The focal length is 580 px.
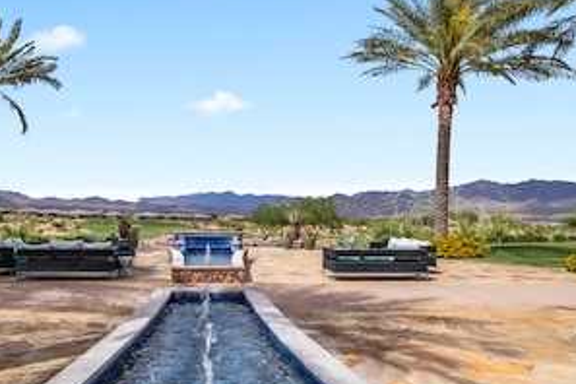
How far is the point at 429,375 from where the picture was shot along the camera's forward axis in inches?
214

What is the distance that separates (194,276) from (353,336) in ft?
18.2

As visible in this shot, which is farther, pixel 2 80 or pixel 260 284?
pixel 2 80

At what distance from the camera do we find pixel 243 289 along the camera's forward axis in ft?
32.9

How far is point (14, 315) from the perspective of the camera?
772 centimetres

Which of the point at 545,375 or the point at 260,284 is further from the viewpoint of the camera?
the point at 260,284

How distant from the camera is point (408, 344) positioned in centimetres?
669

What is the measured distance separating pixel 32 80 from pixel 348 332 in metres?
16.5

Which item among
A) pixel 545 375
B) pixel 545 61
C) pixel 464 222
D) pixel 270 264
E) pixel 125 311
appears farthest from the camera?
pixel 464 222

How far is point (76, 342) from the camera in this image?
6.26 m

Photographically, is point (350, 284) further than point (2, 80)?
No

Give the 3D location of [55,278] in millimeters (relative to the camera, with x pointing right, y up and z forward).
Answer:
(-5096, -1889, 12092)

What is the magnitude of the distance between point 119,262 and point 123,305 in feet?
12.9

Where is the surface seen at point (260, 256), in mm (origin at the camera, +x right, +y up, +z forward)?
(-958, -2095, 18609)

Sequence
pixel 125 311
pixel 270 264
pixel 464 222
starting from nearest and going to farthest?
pixel 125 311, pixel 270 264, pixel 464 222

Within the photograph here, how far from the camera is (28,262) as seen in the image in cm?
1183

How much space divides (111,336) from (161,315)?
2289mm

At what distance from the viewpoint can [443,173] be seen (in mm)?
21060

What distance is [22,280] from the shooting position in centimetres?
1179

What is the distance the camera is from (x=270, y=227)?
29035mm

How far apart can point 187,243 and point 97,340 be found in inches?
548

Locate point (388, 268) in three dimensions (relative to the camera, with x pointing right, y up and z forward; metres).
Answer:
(2.15, -1.72, 13.32)

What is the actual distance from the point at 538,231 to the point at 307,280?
19.6 meters
